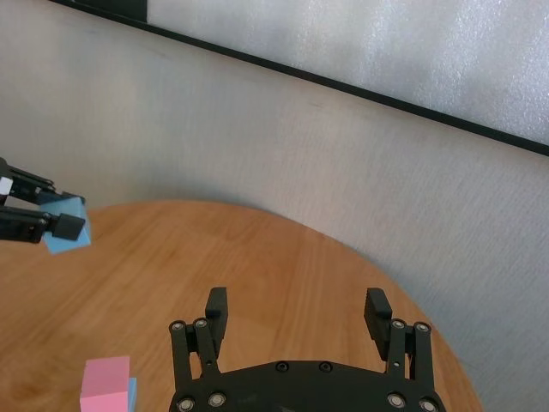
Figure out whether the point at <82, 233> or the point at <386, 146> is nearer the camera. the point at <82, 233>
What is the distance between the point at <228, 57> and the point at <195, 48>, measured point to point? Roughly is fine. 3 in
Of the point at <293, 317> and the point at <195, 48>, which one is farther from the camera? the point at <195, 48>
